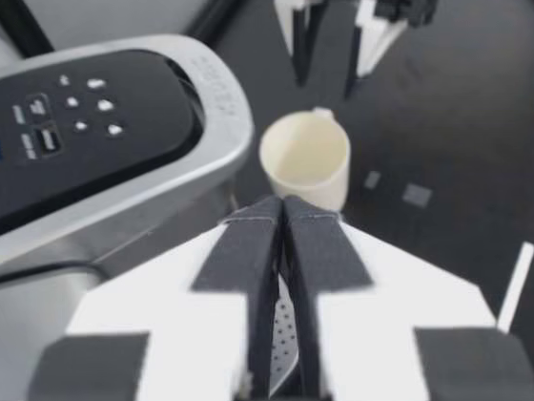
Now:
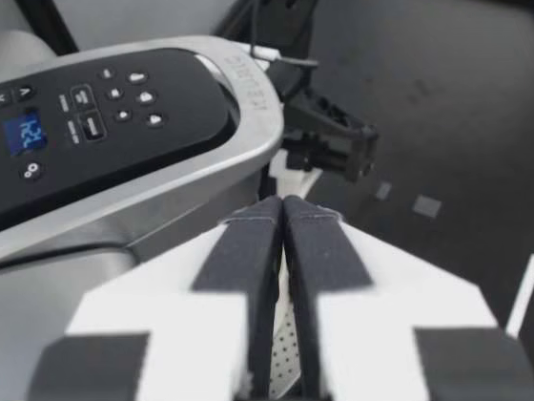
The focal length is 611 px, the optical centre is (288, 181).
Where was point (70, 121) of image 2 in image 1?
[24, 135]
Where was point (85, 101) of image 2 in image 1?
[40, 112]
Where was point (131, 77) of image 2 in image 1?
[89, 84]
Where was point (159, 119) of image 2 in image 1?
[119, 130]
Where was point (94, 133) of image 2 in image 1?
[50, 146]
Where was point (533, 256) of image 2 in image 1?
[525, 245]
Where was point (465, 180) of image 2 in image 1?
[456, 168]
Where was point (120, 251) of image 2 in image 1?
[85, 269]
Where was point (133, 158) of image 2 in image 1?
[93, 172]
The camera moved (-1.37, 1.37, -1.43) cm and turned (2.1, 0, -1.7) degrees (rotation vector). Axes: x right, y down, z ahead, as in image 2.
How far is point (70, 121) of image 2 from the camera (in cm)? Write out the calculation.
Match in image 1: (24, 135)
Lens distortion: small
Corrected for the turn = (24, 135) rotated by (-2.1, 0, 1.7) degrees = (26, 150)
Disparity in x = 26 - 70 = -44 px
Pixels from centre = 26 - 288 = -262 px
Depth = (focal length × move right - pixels from centre × move ahead) / disparity = (611 × (-1.37) - (-262) × (-1.43)) / (-44) = (-837.07 - 374.66) / (-44) = -1211.73 / (-44) = 27.5 cm
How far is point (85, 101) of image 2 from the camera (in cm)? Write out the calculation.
Match in image 1: (40, 112)
Lens distortion: small
Corrected for the turn = (40, 112) rotated by (-2.1, 0, 1.7) degrees = (43, 127)
Disparity in x = 43 - 85 = -42 px
Pixels from centre = 43 - 288 = -245 px
Depth = (focal length × move right - pixels from centre × move ahead) / disparity = (611 × (-1.37) - (-245) × (-1.43)) / (-42) = (-837.07 - 350.35) / (-42) = -1187.42 / (-42) = 28.3 cm
